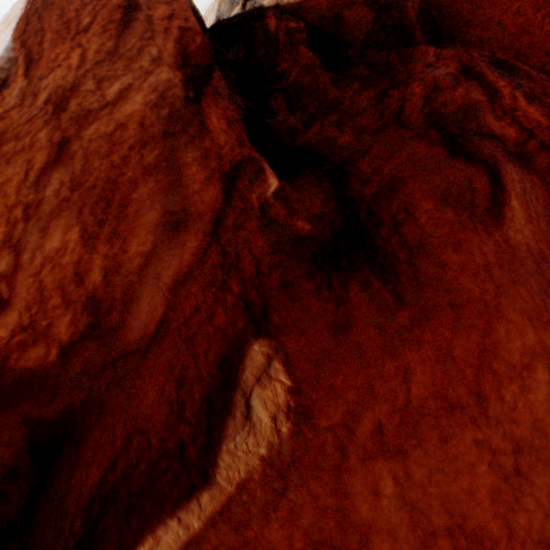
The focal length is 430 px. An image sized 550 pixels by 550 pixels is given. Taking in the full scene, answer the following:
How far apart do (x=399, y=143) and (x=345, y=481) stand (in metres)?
2.35

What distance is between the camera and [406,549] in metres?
1.83

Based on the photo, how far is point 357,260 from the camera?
2.41m

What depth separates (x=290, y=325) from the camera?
7.15 feet

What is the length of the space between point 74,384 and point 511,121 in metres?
3.82

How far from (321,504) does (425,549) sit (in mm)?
438

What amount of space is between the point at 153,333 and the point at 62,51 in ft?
8.06

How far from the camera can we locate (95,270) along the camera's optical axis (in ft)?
9.20

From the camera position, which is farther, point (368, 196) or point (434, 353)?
point (368, 196)

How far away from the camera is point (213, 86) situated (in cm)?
361

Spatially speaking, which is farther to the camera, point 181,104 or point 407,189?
point 181,104

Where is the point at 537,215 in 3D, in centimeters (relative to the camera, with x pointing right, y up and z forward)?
(174, 41, 283)

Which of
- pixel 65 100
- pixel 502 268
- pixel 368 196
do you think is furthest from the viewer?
pixel 65 100

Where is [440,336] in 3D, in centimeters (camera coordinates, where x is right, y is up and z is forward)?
(77, -27, 203)

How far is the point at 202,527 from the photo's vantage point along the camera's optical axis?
203 cm

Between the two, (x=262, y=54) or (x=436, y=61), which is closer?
(x=436, y=61)

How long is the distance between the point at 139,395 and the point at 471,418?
1.72 meters

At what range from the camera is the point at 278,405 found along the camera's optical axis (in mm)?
1983

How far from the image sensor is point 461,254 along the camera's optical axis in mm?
2326

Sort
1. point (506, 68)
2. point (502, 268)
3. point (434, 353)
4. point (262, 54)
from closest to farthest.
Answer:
1. point (434, 353)
2. point (502, 268)
3. point (506, 68)
4. point (262, 54)

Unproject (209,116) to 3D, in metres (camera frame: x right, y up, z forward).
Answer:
(-0.49, 1.21, 3.16)

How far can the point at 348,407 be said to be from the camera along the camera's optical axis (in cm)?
191

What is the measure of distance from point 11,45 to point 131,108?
1324 mm
